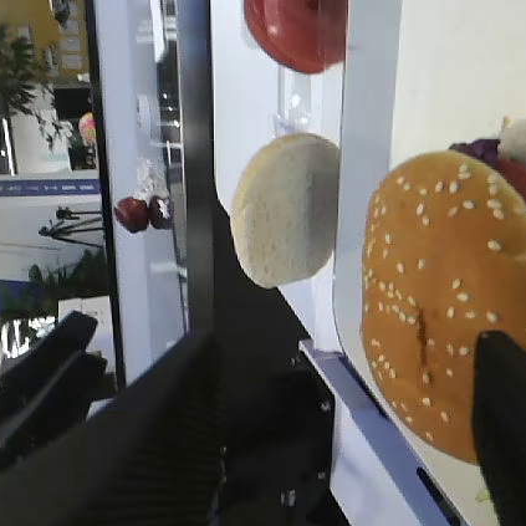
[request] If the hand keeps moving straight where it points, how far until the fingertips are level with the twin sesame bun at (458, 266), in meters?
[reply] 0.031 meters
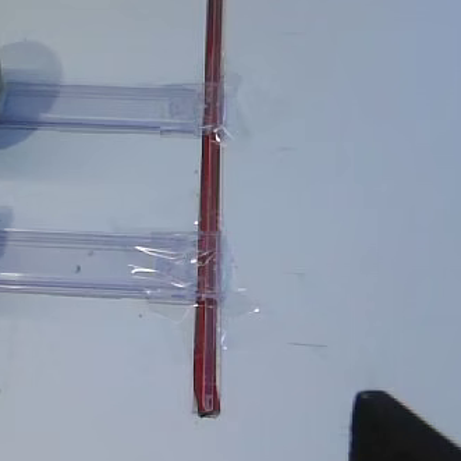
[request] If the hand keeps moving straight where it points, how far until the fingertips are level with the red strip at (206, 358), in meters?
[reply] 0.175 meters
